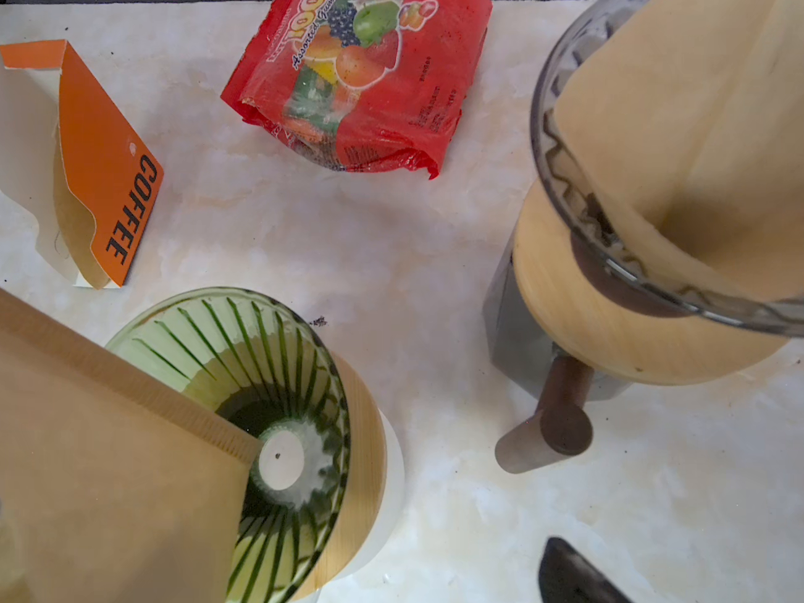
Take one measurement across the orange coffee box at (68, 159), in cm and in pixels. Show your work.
Actual span ≈ 9.5 cm
Opposite edges: (13, 201), (125, 118)
Span in the image = √((125 − 13)² + (201 − 118)²) = 139 px
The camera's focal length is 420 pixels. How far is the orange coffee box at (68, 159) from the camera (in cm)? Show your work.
Depth = focal length × actual span ÷ span in the image = 420 × 9.5 ÷ 139 = 28.7 cm
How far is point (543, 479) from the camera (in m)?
0.234
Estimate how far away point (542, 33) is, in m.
0.330
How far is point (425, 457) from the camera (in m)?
0.250
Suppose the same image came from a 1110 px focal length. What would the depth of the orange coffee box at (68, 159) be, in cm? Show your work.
Depth = focal length × actual span ÷ span in the image = 1110 × 9.5 ÷ 139 = 75.9 cm
